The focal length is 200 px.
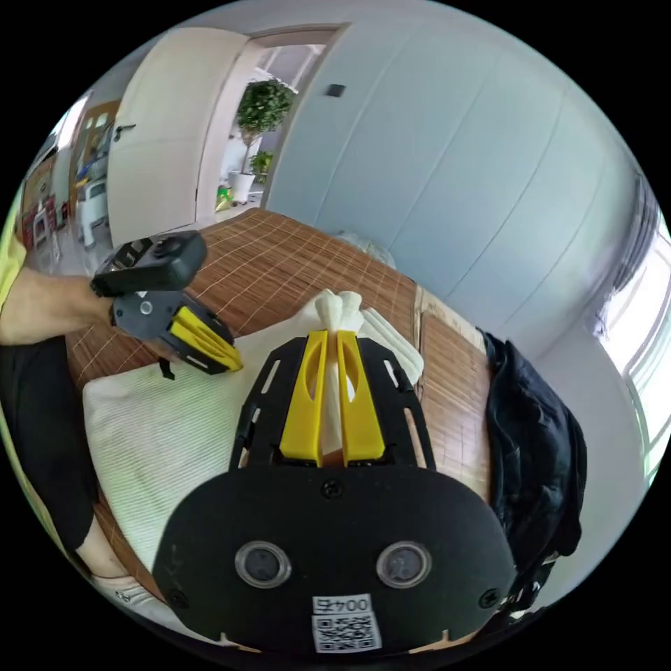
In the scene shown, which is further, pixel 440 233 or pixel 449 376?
pixel 440 233

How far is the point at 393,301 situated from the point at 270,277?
1.272ft

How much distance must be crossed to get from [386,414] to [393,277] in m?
0.741

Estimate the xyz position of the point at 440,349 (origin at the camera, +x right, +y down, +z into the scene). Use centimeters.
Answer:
(31.4, 2.7, 55.4)

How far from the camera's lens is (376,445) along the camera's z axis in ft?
0.199

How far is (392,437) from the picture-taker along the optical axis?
0.205 ft

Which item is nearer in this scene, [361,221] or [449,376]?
[449,376]

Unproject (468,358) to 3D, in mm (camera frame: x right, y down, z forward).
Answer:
(450, 62, 588)

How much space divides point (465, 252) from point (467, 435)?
3.680ft

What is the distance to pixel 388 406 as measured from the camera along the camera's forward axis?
0.241ft

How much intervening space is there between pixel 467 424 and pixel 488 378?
0.264 metres

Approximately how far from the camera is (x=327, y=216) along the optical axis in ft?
3.724

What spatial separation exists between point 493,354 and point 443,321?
0.938 feet

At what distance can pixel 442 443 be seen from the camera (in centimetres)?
35.4

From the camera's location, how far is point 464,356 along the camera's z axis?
1.912ft

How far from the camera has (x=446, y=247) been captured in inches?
40.97

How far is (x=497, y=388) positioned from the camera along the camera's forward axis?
0.520 m

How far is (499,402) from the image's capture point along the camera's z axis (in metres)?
0.480

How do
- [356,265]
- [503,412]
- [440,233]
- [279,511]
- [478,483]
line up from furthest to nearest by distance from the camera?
[440,233] → [356,265] → [503,412] → [478,483] → [279,511]

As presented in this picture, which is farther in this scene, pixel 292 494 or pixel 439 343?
pixel 439 343

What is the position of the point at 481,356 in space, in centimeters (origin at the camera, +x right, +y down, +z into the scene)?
(55.2, 6.3, 63.3)

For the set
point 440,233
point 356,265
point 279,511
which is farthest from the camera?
point 440,233

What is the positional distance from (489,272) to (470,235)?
11.15 inches
